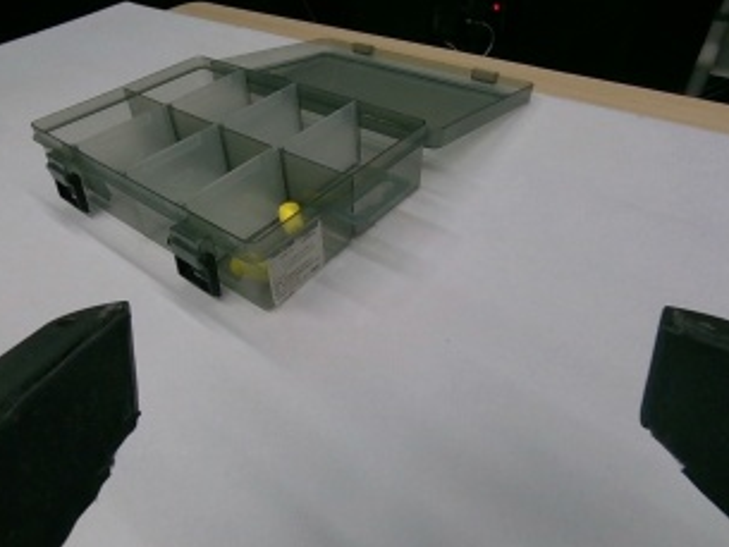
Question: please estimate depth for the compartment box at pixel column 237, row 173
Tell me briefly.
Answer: The depth is 9.7 inches.

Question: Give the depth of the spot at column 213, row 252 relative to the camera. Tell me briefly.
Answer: I'd say 8.9 inches.

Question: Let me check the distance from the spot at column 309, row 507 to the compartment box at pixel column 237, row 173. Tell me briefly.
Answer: Estimated: 6.1 inches.

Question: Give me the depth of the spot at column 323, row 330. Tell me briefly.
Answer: Maybe 8.9 inches.

